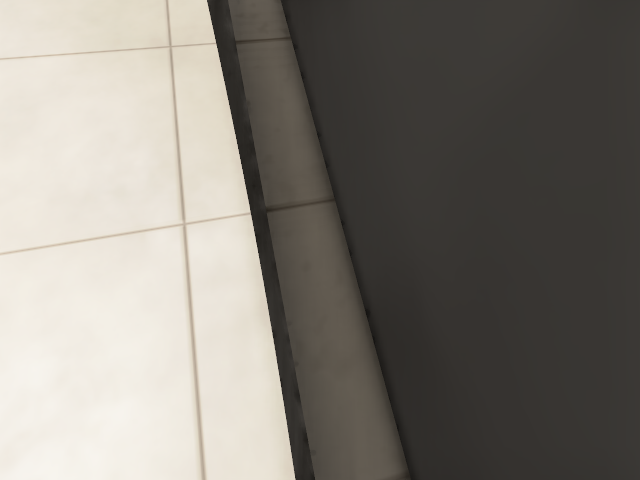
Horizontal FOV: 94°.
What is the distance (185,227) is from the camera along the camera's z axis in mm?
399

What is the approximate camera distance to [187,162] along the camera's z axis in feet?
1.426

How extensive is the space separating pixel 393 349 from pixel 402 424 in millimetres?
87

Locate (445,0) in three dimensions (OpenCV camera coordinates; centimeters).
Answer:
(5.9, -11.2, 13.9)

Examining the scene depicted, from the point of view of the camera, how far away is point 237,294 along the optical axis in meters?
0.373

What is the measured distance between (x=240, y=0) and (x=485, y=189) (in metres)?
0.658

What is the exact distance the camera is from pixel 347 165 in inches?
13.43

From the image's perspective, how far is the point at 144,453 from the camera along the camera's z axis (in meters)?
0.308

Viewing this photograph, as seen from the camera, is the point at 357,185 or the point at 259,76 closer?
the point at 357,185

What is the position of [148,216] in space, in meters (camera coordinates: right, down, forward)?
(-0.231, -0.032, 0.400)

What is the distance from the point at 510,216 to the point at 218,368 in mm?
333

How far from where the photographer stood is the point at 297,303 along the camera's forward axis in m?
0.376

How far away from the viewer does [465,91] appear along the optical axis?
13.7cm

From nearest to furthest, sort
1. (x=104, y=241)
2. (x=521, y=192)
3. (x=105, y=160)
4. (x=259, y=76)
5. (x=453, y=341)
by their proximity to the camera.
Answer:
(x=521, y=192) → (x=453, y=341) → (x=104, y=241) → (x=105, y=160) → (x=259, y=76)

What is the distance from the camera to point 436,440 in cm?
23.7

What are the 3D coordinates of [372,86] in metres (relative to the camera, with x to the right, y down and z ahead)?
(0.042, -0.122, 0.236)

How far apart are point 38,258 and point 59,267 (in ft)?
0.098

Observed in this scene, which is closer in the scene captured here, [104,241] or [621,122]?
[621,122]

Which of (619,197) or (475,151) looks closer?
(619,197)

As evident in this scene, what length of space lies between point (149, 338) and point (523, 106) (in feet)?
1.306

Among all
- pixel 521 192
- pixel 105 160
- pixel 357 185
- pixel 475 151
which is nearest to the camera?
pixel 521 192

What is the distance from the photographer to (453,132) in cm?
15.1

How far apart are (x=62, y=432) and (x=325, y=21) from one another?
51.7cm
